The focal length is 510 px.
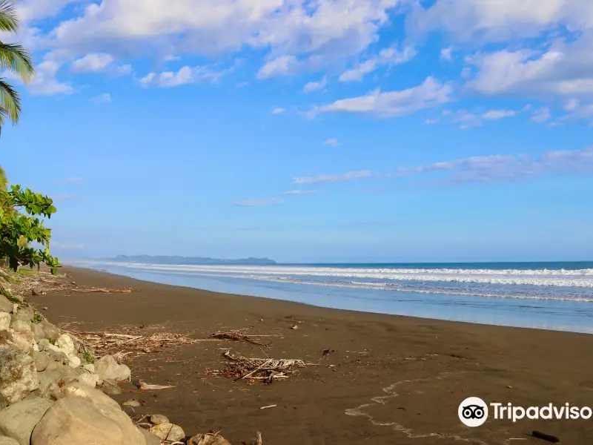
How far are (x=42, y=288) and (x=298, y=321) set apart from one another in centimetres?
1210

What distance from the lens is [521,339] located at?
1074 cm

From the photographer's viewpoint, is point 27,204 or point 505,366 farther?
point 505,366

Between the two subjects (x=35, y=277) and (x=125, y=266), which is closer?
(x=35, y=277)

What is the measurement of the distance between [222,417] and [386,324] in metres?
7.35

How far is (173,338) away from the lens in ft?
34.0

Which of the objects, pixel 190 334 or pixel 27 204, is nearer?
pixel 27 204

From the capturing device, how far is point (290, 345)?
10.1 m

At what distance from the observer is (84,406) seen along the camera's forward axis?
4.30 meters

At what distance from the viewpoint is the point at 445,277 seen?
135 ft

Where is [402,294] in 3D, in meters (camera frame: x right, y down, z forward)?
(4.84, 3.31, 23.39)

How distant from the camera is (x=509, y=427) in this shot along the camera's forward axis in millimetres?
5744

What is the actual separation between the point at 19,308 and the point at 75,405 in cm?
403

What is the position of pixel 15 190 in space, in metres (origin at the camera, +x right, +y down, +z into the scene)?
(-3.63, -0.42, 6.55)

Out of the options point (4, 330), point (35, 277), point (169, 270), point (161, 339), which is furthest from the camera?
point (169, 270)

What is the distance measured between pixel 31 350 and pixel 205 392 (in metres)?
2.36

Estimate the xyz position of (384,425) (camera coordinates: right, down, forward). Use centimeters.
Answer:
(99, 229, 576)

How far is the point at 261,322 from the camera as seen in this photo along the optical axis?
13.1 metres

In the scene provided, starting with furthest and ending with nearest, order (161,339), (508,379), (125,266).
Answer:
1. (125,266)
2. (161,339)
3. (508,379)

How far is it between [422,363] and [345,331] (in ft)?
11.3

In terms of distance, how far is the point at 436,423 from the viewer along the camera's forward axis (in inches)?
229

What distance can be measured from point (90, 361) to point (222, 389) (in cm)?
208

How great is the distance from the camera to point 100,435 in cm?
405
